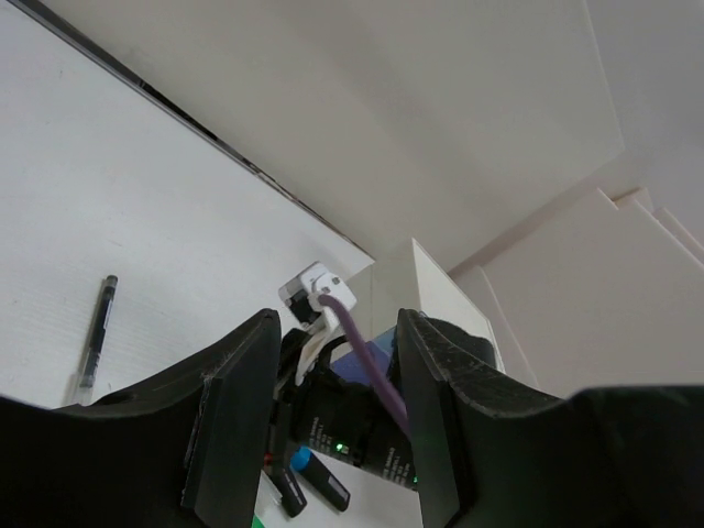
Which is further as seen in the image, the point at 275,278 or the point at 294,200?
the point at 294,200

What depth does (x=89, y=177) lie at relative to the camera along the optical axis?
43.4 cm

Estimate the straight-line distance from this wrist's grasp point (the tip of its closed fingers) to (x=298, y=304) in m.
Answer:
0.14

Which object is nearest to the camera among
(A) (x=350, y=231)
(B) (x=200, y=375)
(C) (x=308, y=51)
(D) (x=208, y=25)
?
(B) (x=200, y=375)

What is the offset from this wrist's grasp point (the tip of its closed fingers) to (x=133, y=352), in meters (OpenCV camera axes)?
(-0.185, 0.055, 0.219)

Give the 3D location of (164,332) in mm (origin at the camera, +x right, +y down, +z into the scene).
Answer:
(-180, 59, 404)

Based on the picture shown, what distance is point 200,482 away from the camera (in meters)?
0.07

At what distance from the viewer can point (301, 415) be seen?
30.5 centimetres

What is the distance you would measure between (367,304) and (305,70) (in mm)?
364

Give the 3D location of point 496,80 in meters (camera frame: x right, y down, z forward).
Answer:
(0.240, -0.321, 0.724)

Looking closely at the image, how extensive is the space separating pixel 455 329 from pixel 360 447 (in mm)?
103

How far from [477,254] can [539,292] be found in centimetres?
18.3

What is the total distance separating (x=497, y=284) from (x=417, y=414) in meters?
0.97

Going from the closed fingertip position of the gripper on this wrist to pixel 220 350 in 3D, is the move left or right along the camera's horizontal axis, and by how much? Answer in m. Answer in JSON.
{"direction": "left", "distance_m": 0.026}

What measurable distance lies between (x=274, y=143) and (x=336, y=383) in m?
0.53

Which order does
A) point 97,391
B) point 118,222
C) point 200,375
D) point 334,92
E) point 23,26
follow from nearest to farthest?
point 200,375
point 97,391
point 118,222
point 23,26
point 334,92

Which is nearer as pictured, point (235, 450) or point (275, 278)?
point (235, 450)

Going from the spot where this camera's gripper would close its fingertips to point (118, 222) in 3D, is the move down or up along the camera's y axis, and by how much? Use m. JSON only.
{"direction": "up", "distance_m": 0.064}

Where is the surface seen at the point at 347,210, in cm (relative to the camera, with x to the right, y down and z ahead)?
(-1.6, -12.1, 87.9)

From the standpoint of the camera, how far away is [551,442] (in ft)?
0.14

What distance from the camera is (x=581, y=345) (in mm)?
843

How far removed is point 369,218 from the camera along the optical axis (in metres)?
0.91

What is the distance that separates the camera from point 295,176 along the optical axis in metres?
0.79

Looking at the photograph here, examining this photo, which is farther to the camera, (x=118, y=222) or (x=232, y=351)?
(x=118, y=222)

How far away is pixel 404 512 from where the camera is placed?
1.798 ft

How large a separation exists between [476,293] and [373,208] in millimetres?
356

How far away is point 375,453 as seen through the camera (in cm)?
28.9
